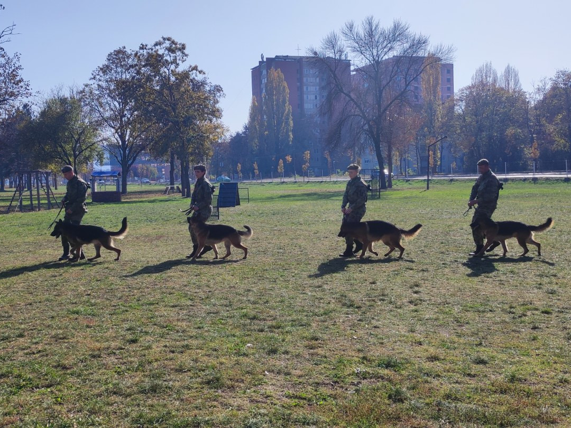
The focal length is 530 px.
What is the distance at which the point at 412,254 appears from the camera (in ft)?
38.5

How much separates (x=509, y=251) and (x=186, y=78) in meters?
35.9

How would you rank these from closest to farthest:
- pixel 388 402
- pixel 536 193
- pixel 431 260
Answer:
pixel 388 402
pixel 431 260
pixel 536 193

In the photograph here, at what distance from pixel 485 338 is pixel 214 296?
398cm

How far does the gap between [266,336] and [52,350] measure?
2.27 meters

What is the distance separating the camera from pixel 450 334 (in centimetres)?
594

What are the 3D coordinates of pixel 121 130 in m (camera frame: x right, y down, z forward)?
(-15.99, -8.11, 51.97)

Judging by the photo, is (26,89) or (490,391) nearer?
(490,391)

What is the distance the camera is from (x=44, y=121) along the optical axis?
4441cm

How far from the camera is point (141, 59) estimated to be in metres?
42.8

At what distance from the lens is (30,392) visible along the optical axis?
452 cm

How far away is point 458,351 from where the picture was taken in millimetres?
5355

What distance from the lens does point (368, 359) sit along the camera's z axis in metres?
5.18

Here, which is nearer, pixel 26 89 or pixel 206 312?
pixel 206 312

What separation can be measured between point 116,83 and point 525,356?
1721 inches

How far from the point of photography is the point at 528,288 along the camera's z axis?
320 inches

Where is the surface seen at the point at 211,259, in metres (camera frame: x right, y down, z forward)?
(-1.66, 1.02, 11.90)

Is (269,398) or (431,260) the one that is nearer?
(269,398)

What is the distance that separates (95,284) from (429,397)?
6626 mm

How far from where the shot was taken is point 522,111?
73.1m

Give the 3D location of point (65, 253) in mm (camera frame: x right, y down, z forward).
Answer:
(-4928, 895, 11969)

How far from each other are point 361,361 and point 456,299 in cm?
297

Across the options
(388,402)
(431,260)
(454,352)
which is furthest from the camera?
(431,260)
